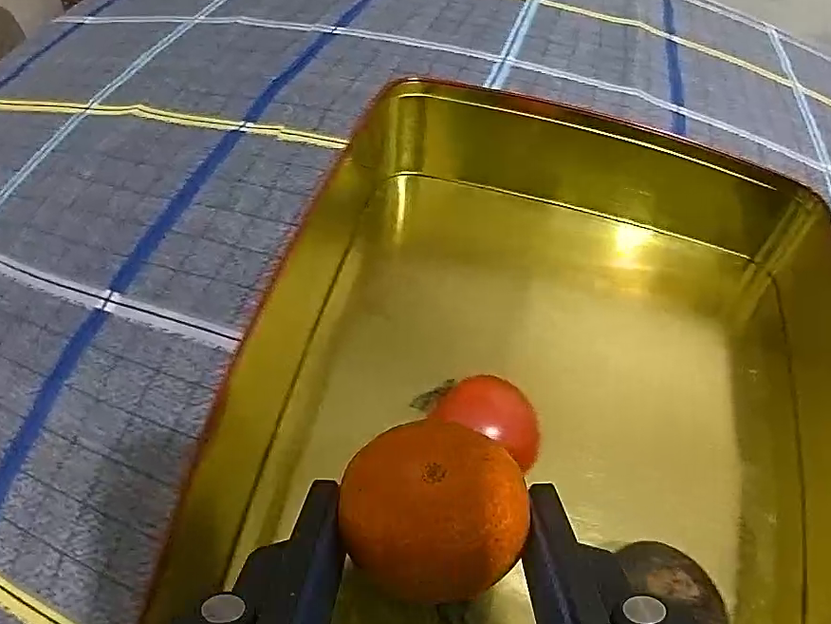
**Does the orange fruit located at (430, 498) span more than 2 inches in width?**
No.

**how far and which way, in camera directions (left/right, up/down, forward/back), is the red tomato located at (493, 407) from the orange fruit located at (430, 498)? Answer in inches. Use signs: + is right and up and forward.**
[0.7, 0.5, 1.8]

